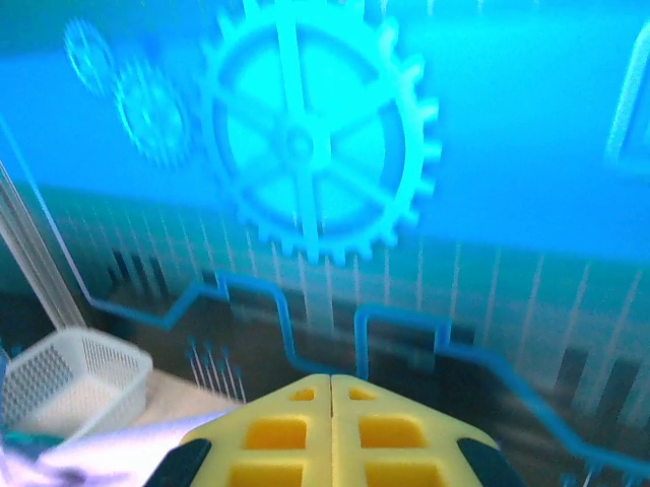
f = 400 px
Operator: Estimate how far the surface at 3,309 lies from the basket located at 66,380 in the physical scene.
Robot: about 17.9 cm
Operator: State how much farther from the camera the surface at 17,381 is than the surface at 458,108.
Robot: about 38.1 cm
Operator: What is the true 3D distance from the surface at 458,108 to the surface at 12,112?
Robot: about 65.3 cm
